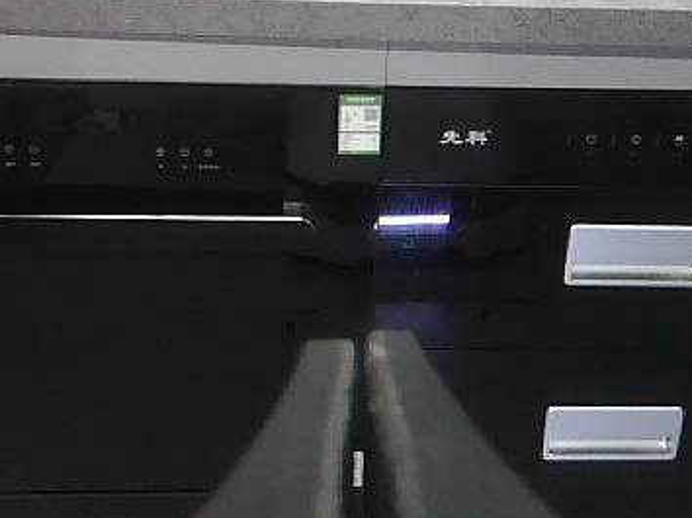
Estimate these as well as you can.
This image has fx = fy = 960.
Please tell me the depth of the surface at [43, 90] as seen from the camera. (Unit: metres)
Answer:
0.950 m
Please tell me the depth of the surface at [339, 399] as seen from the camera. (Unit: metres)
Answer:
0.101 m
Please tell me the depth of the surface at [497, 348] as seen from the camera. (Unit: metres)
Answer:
1.120 m
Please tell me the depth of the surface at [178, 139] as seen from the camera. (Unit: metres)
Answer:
0.982 m
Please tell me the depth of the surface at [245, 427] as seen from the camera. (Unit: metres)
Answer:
1.150 m
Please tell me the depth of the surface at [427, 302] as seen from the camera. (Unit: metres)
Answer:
1.087 m
